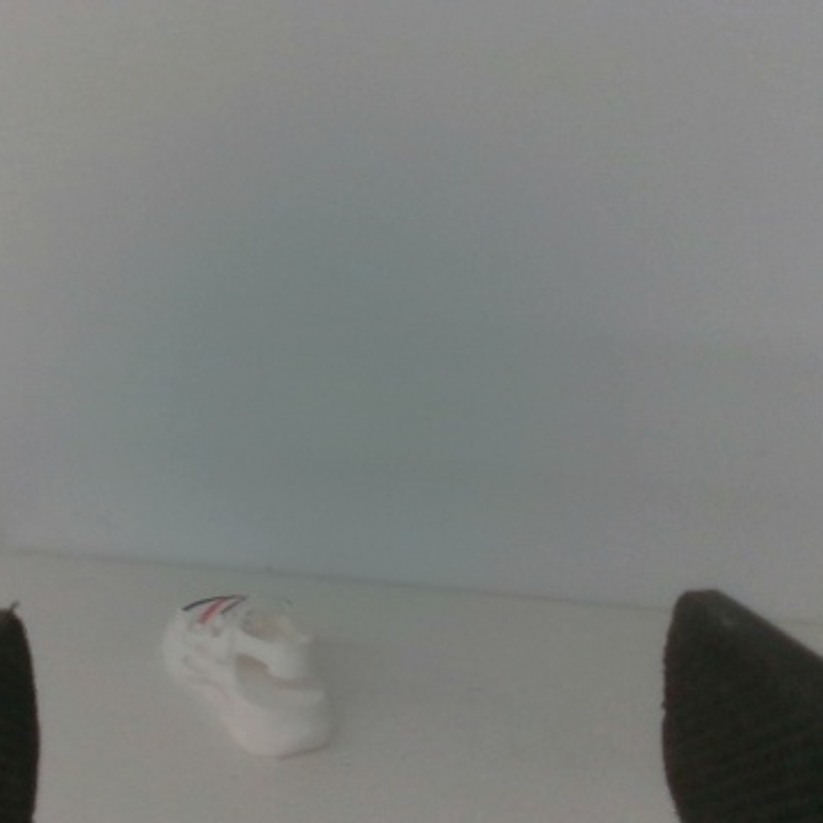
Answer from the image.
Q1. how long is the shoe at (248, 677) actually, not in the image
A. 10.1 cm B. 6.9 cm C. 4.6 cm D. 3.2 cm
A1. A.

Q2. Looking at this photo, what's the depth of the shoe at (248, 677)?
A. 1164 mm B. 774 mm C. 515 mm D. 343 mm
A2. C.

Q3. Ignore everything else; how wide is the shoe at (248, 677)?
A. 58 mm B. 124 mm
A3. A.

